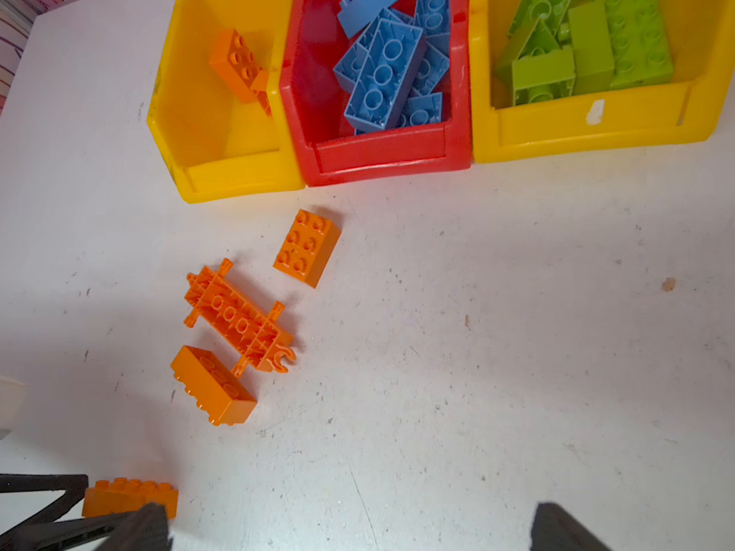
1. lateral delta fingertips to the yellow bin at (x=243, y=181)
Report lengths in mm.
78 left
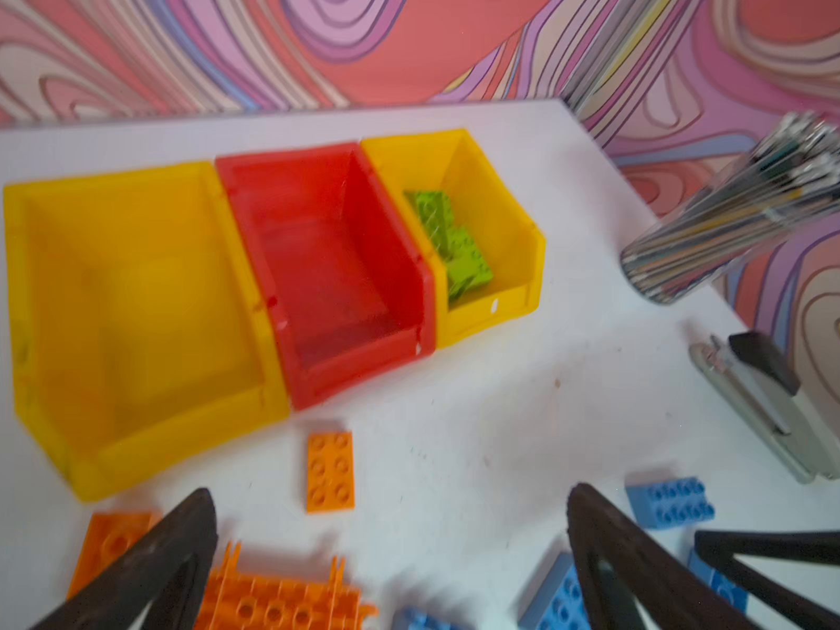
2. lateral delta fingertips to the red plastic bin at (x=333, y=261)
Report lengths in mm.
48 left
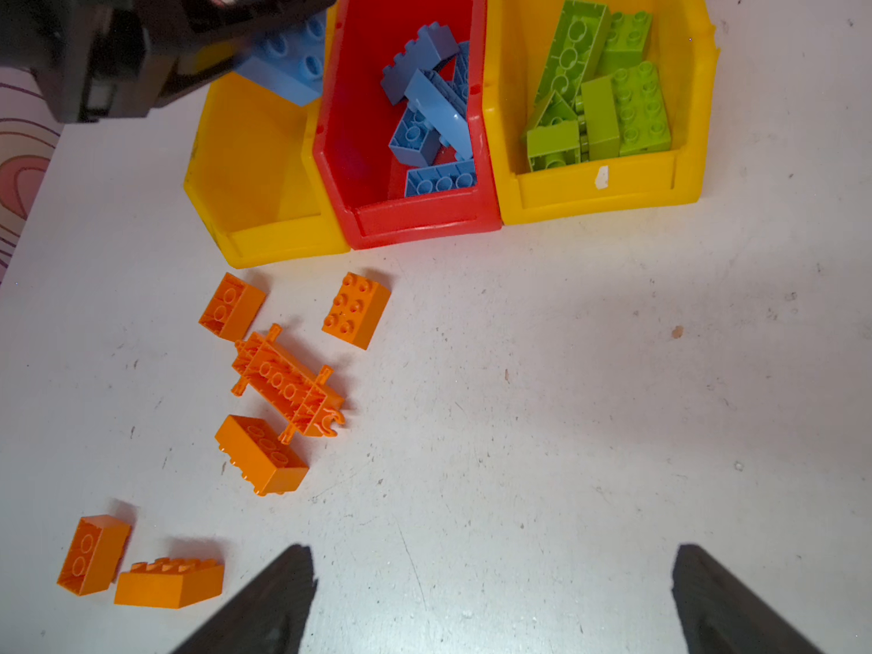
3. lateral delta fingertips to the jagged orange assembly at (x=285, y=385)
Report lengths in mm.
149 left
